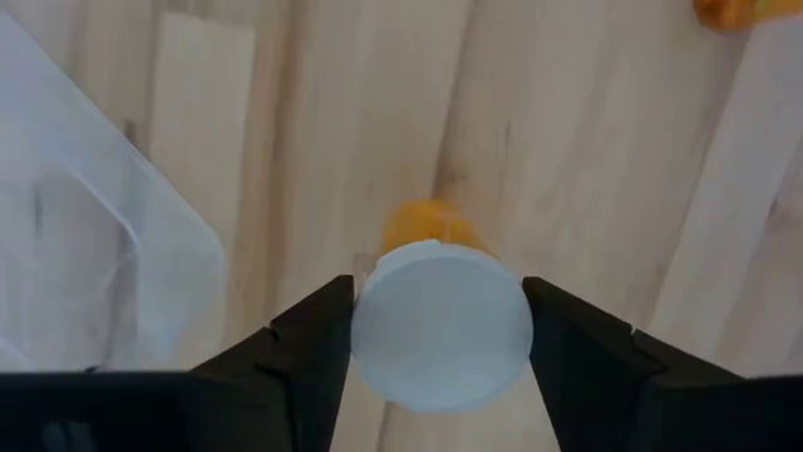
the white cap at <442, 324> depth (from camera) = 9.2 centimetres
